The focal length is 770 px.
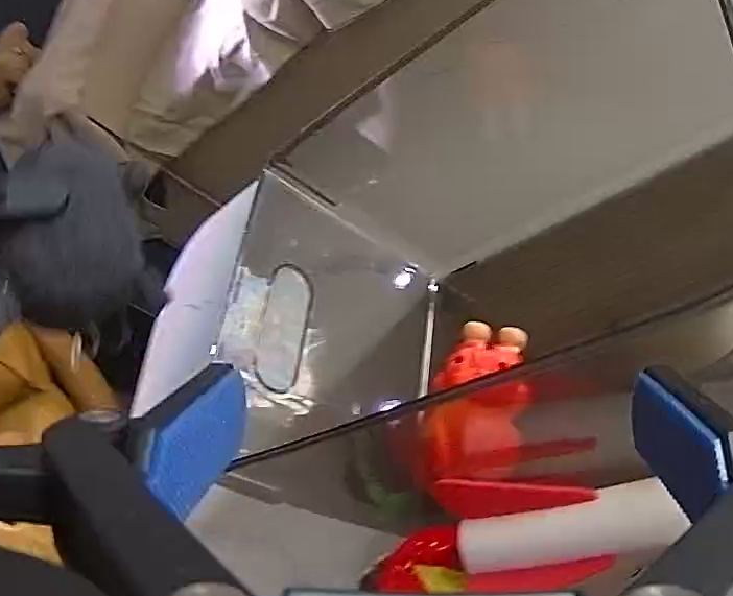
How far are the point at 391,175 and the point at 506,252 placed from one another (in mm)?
87

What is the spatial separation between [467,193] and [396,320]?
9.3 centimetres

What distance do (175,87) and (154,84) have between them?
0.155 metres

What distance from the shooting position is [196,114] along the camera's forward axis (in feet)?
4.525

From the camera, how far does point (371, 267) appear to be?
49.8 centimetres

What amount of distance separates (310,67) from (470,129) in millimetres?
876

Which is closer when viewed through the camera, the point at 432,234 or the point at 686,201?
the point at 686,201

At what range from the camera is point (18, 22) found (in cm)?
165.1

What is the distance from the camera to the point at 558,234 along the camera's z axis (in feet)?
1.485

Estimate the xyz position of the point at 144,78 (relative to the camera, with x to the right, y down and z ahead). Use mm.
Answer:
(-478, -453, 1560)

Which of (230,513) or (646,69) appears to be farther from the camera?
(230,513)

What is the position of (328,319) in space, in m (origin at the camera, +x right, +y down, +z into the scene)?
(-0.022, 0.013, 0.460)

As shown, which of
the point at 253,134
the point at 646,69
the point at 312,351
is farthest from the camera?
the point at 253,134

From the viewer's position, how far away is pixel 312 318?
17.80 inches

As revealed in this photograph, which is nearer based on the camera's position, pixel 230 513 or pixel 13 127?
pixel 230 513

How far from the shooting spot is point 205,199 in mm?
1579

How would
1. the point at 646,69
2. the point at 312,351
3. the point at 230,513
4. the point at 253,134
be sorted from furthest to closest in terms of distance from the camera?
the point at 253,134
the point at 230,513
the point at 312,351
the point at 646,69

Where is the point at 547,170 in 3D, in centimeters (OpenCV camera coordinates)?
(10.3, -7.2, 43.2)

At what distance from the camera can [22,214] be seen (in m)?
0.281

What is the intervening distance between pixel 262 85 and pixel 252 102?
48 millimetres

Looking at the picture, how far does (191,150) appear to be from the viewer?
1.463 metres

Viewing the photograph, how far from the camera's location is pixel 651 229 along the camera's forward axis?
15.67 inches

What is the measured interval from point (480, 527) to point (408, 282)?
0.772ft
